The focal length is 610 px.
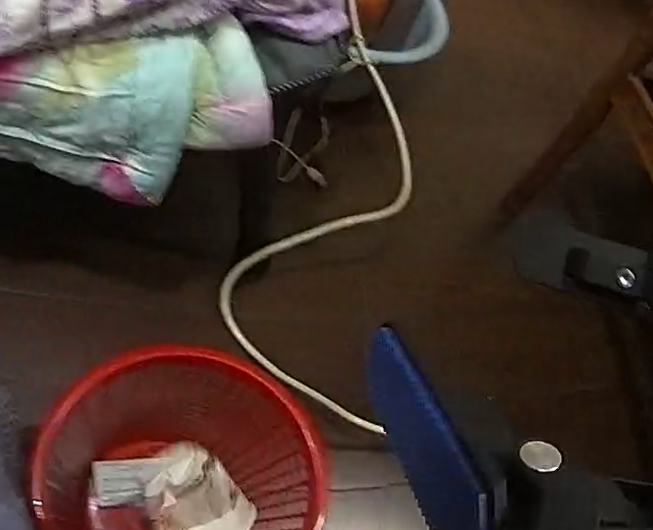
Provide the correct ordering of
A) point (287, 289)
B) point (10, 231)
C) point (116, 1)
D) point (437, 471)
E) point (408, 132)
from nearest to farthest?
point (437, 471) < point (116, 1) < point (10, 231) < point (287, 289) < point (408, 132)

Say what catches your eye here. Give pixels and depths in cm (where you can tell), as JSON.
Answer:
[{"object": "crumpled white paper cup", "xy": [201, 512], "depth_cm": 47.0}, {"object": "small box", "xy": [123, 478], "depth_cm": 46.8}, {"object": "red mesh basket", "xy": [59, 434]}, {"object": "white cable", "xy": [381, 214]}]

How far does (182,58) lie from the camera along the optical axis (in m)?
0.40

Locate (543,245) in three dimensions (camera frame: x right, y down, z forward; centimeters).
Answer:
(6.8, -0.4, 18.1)

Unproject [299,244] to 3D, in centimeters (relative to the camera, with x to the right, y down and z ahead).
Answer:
(-3.3, -2.5, 75.1)

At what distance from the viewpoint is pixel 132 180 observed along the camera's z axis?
44.4 centimetres

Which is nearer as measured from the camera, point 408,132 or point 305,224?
point 305,224

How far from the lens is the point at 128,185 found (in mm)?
449

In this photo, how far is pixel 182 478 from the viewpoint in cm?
48.8

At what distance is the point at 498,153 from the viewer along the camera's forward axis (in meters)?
0.98

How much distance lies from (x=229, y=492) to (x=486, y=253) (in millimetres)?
515

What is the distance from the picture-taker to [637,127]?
2.190 feet

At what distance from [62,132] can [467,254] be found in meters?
0.59

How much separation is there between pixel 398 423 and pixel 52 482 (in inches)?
14.27

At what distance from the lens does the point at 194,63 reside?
0.41 m

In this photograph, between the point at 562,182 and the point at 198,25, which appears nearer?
the point at 198,25

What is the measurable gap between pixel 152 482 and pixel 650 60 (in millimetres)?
709

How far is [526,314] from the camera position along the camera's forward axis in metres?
0.82
